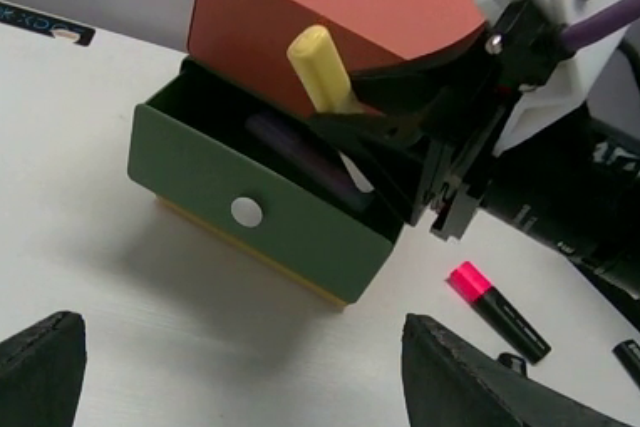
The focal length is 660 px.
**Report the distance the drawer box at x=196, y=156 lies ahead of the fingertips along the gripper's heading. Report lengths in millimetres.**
229 mm

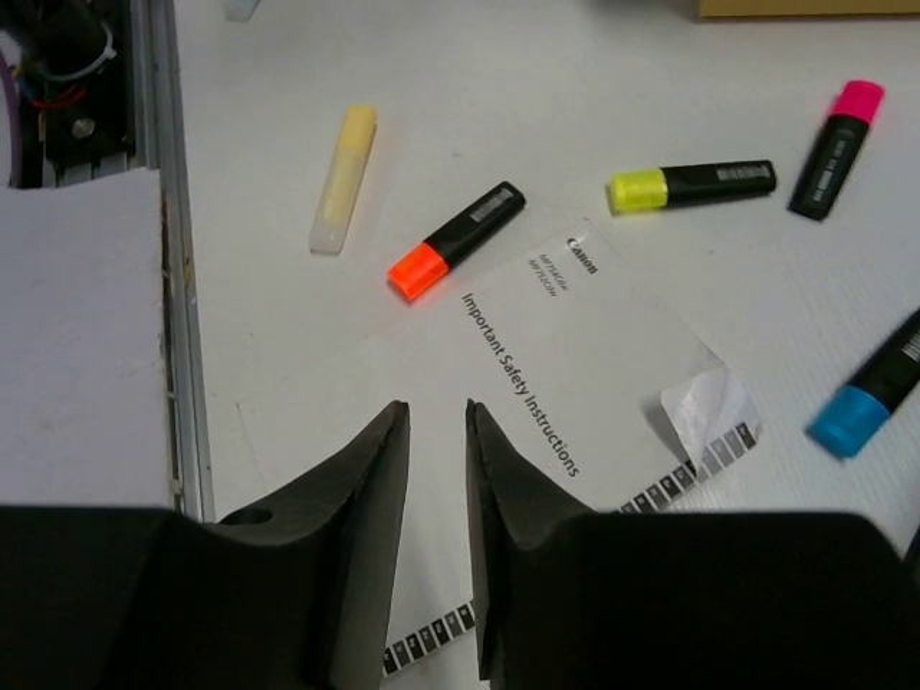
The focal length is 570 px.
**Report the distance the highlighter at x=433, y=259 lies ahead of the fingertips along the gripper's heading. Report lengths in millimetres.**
196 mm

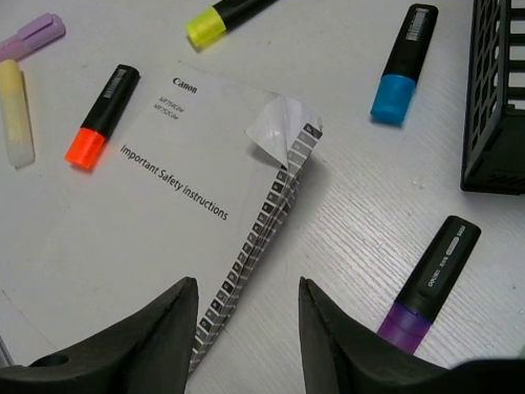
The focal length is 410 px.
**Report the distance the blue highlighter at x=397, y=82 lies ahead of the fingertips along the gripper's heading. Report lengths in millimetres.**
210 mm

